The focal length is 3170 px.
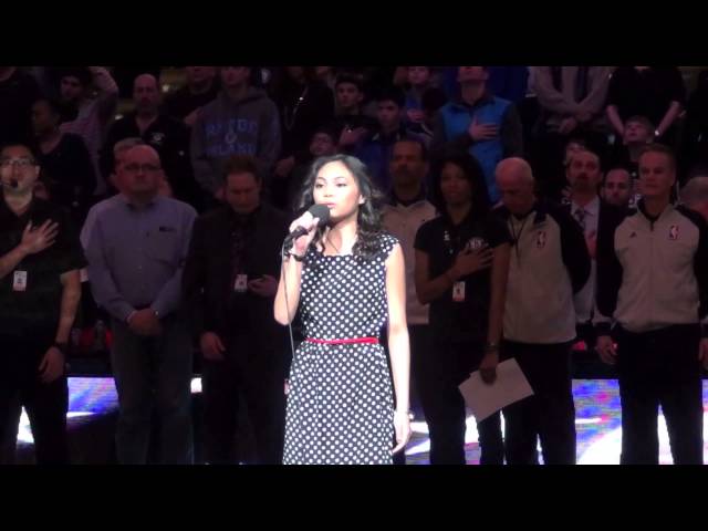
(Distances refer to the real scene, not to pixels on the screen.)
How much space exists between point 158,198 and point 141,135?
278cm

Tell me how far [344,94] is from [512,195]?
396 cm

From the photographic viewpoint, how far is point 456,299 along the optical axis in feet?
45.1

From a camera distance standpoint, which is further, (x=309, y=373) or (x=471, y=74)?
(x=471, y=74)

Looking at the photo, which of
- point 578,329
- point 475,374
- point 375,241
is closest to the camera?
point 375,241

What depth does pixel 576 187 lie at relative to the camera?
16062mm

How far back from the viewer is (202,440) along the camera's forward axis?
15102 mm

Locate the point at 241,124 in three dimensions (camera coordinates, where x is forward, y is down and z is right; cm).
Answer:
(1723, -77, -61)

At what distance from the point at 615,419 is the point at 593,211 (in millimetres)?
1577

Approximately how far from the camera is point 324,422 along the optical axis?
11414 millimetres

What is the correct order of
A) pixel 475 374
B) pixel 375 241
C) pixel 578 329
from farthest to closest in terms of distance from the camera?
pixel 578 329 → pixel 475 374 → pixel 375 241

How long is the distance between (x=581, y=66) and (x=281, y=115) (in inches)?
69.2

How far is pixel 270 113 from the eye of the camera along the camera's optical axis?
56.9 feet

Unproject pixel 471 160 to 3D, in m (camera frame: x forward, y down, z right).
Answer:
(13.84, -0.46, 0.51)

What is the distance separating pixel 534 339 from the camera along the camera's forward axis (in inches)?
545

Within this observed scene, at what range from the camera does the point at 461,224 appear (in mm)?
13812

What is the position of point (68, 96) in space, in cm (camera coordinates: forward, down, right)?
(1930, -103, -174)

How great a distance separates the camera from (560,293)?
1396 centimetres

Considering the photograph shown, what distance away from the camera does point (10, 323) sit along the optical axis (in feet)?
45.2

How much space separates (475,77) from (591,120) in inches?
70.5

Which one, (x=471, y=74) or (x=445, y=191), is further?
(x=471, y=74)

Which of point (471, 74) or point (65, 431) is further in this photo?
point (471, 74)

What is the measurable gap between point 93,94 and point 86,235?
400cm
